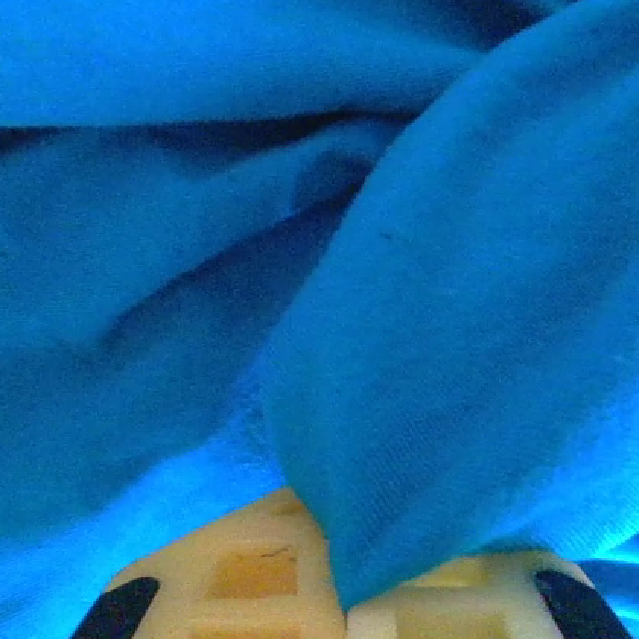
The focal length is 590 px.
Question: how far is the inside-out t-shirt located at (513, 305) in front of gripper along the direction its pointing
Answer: 0.5 centimeters from the fingertips.

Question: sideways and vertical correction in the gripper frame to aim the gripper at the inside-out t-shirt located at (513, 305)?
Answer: Shift 2.3 centimeters to the right and 3.4 centimeters up.

